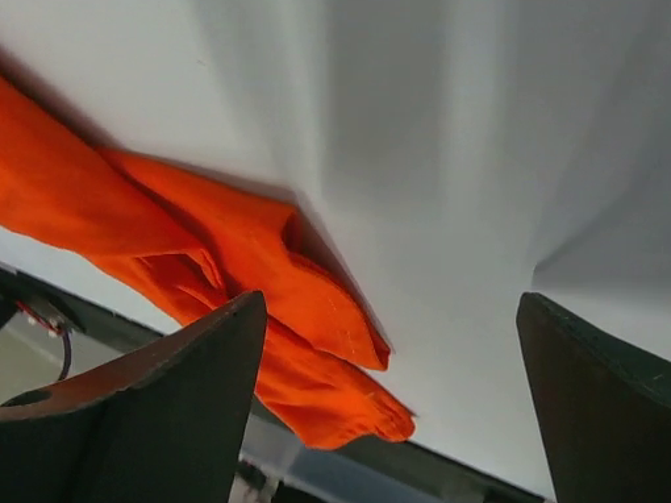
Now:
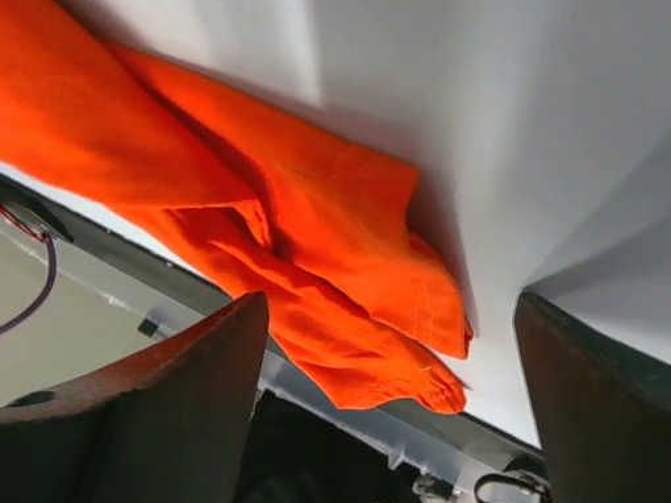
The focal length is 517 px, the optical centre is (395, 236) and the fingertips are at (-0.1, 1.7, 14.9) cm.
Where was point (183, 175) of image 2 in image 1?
[147, 232]
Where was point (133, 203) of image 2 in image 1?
[113, 255]
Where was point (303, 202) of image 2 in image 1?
[231, 243]
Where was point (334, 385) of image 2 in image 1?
[302, 424]
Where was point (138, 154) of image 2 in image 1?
[115, 219]
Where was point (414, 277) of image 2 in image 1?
[321, 295]
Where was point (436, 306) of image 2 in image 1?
[347, 321]
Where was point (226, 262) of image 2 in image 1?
[189, 303]
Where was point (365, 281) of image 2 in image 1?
[294, 308]
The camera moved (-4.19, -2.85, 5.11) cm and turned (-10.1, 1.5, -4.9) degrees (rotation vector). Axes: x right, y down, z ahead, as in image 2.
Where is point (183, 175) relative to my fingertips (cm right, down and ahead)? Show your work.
Same point in image 1: (147, 232)
Lens distortion: small
With the camera's turn undone = (147, 232) rotated by (10.1, -1.5, 4.9) degrees = (130, 116)
Disparity in y = 116 - 175 = -59 px
Pixels from centre = 116 - 236 = -120 px
Depth = (focal length * move down - pixels from centre * move ahead) / disparity = (517 * (-2.85) - (-120) * 5.11) / (-59) = (-1473.45 - (-613.2)) / (-59) = -860.25 / (-59) = 14.6 cm
Right of the camera = (x - centre x) * depth / focal length = (183 - 395) * 14.6 / 517 = -6.0 cm
Down from the camera = (y - centre y) * depth / focal length = (175 - 236) * 14.6 / 517 = -1.7 cm
From the fingertips = (right, down, depth) - fingertips = (-6.0, -1.7, 14.6) - (-0.1, 1.7, 14.9) = (-5.9, -3.4, -0.3) cm
Is that point where the fingertips would close? no
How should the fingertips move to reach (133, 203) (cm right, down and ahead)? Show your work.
Same point in image 1: (113, 255)
Lens distortion: small
With the camera's turn undone = (113, 255) rotated by (10.1, -1.5, 4.9) degrees = (95, 137)
Disparity in y = 137 - 203 = -66 px
Pixels from centre = 137 - 236 = -99 px
Depth = (focal length * move down - pixels from centre * move ahead) / disparity = (517 * (-2.85) - (-99) * 5.11) / (-66) = (-1473.45 - (-505.89)) / (-66) = -967.56 / (-66) = 14.7 cm
Right of the camera = (x - centre x) * depth / focal length = (133 - 395) * 14.7 / 517 = -7.4 cm
Down from the camera = (y - centre y) * depth / focal length = (203 - 236) * 14.7 / 517 = -0.9 cm
From the fingertips = (right, down, depth) - fingertips = (-7.4, -0.9, 14.7) - (-0.1, 1.7, 14.9) = (-7.3, -2.6, -0.2) cm
Is that point where the fingertips would close? no
